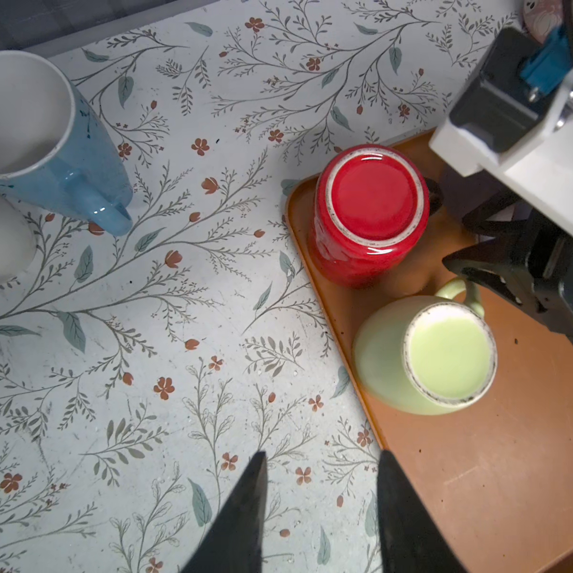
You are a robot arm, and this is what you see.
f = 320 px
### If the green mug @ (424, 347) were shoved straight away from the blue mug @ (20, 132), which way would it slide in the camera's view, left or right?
Right.

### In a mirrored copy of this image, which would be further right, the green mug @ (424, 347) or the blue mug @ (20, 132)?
The blue mug.

